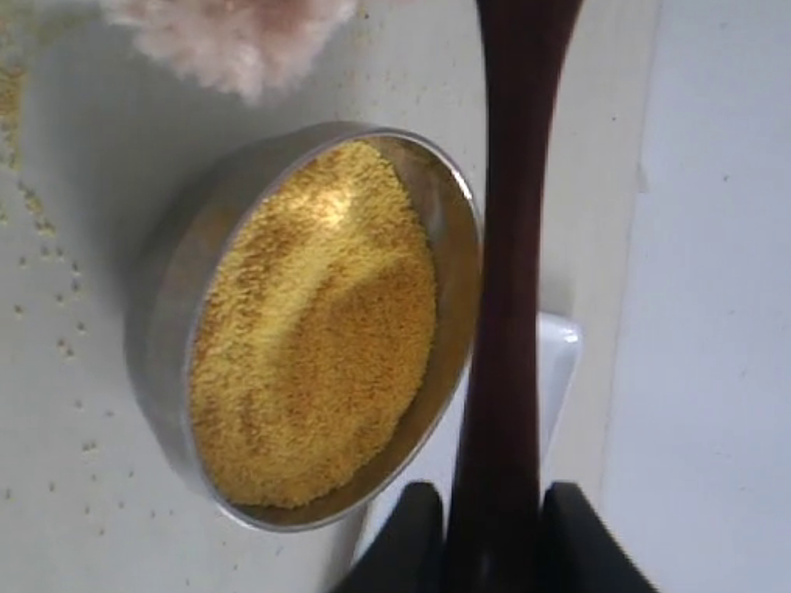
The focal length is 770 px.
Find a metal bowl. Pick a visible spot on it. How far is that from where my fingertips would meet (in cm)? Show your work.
Where the fingertips would meet: pixel (491, 538), depth ≈ 12.0 cm
Metal bowl: pixel (192, 238), depth ≈ 20.8 cm
Ahead = object depth − fingertip depth = 20.8 − 12.0 = 8.8 cm
Right of the fingertips ≈ -8.1 cm
Down from the fingertips ≈ -5.8 cm
Total distance = √(ahead² + right² + down²) = √(8.8² + (-8.1)² + (-5.8)²) = 13.3 cm
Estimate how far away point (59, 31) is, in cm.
21.4
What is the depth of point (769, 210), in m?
0.52
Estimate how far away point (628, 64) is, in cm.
50.8
